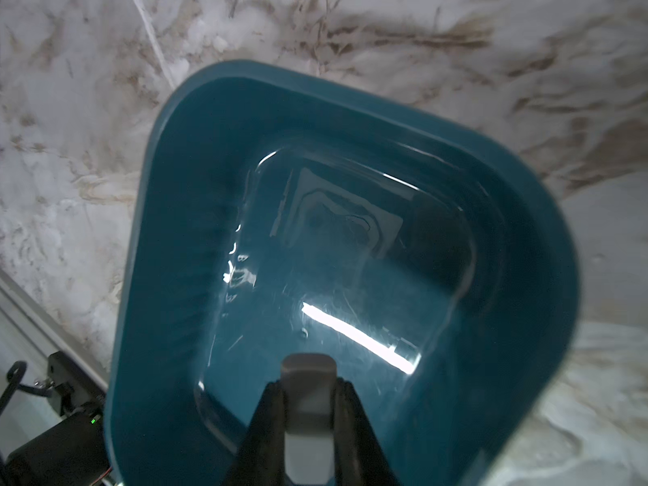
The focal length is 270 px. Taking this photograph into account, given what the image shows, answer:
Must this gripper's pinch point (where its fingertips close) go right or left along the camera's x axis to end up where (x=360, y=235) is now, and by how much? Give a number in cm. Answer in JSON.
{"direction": "right", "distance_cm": 2.4}

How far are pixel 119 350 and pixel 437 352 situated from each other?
0.551 feet

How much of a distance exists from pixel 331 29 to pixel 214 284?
0.160 metres

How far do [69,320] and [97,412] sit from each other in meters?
0.096

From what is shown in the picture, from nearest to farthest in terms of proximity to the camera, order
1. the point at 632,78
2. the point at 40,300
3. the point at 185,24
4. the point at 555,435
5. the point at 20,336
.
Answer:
the point at 632,78
the point at 555,435
the point at 185,24
the point at 40,300
the point at 20,336

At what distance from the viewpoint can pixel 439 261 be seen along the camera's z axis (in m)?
0.139

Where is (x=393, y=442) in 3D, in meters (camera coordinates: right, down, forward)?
(0.040, 0.108, 0.162)

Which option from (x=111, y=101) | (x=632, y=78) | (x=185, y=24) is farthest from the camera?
(x=111, y=101)

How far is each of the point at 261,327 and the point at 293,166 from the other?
0.333 ft

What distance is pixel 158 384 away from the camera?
17.6 cm

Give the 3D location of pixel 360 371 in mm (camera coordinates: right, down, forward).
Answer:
(21, 71, 163)

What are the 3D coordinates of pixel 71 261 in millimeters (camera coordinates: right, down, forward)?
(-257, 17, 264)

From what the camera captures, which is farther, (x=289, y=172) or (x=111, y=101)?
(x=111, y=101)

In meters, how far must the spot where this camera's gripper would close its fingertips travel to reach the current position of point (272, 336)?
0.092

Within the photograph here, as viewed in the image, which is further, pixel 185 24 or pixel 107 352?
pixel 107 352

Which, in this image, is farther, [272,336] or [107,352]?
[107,352]

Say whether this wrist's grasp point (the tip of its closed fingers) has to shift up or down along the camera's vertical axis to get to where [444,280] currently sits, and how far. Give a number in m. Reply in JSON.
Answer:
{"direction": "up", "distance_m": 0.033}

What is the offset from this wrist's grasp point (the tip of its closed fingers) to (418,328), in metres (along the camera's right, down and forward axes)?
(0.054, -0.008, 0.052)

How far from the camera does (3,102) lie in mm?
272

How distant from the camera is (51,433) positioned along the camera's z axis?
0.243 m

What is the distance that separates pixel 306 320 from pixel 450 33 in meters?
0.157

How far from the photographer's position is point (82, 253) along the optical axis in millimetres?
256

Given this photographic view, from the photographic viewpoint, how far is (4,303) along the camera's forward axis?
332 mm

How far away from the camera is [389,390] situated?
0.519 ft

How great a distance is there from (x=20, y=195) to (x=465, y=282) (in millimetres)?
438

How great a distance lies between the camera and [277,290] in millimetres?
174

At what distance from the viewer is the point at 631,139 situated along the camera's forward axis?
0.369 feet
